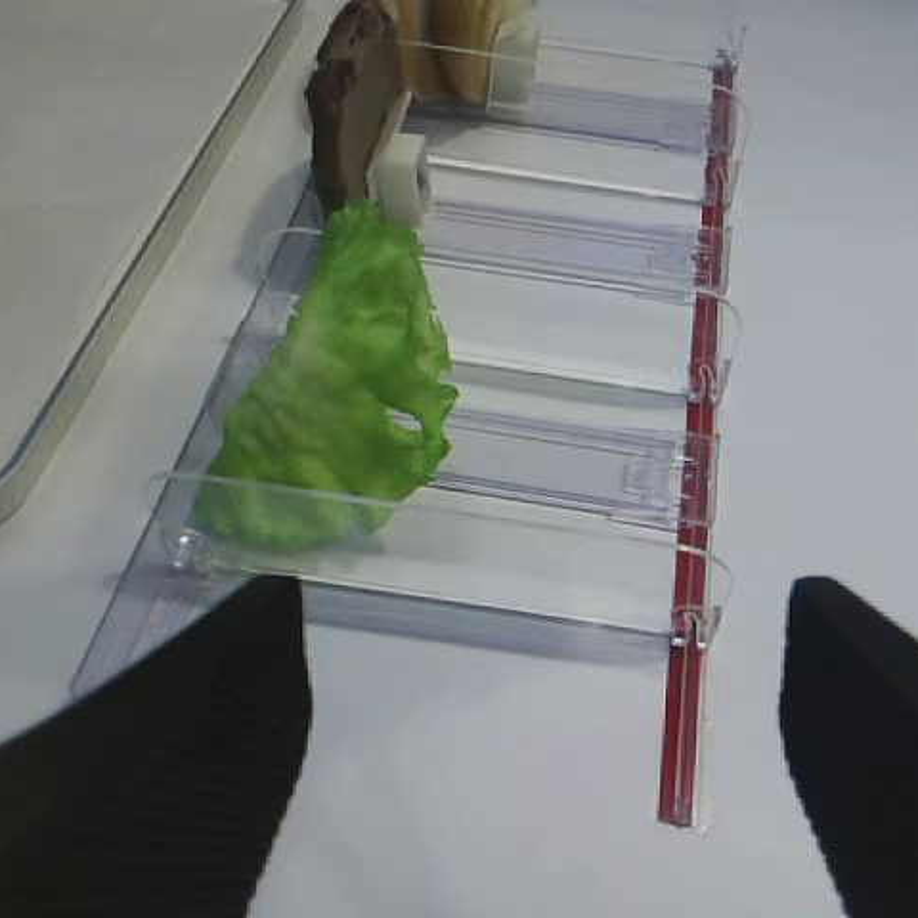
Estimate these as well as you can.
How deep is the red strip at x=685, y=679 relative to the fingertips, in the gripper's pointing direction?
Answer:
Approx. 0.14 meters
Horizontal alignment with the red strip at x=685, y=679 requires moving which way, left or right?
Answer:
Right
